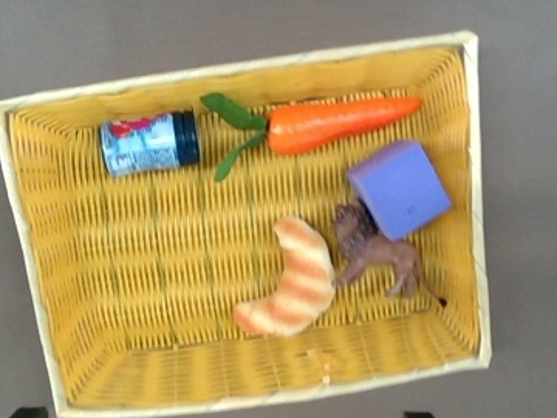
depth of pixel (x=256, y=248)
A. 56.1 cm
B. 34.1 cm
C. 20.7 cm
A
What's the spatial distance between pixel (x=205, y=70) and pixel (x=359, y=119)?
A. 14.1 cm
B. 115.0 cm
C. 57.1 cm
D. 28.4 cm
A
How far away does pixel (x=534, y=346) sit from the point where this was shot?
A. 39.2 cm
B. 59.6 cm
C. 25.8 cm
B
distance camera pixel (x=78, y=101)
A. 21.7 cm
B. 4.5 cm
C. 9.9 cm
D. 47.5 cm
D
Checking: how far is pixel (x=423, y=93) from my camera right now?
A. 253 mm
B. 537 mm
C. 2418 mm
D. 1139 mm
B
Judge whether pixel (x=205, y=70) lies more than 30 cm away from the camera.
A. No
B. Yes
B
